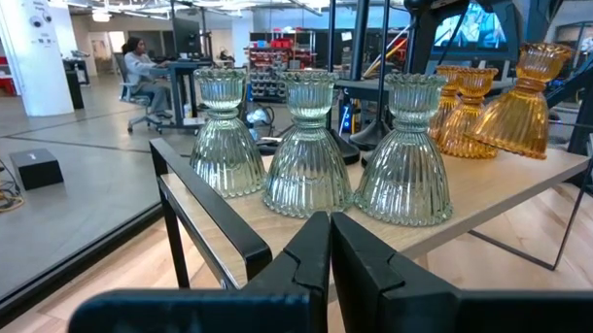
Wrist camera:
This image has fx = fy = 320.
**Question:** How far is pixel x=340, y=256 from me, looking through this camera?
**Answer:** 8.5 centimetres.

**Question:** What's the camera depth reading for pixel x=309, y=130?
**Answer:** 20.2 centimetres.

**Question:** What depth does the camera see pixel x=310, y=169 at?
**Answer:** 19.8 centimetres.

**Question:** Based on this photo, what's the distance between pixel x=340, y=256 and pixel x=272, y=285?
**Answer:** 3.1 centimetres.

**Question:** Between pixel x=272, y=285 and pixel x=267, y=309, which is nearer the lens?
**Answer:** Pixel x=267, y=309.

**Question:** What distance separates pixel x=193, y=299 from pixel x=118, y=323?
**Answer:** 1.0 centimetres.

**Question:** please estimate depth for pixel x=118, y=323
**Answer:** 3.6 centimetres.

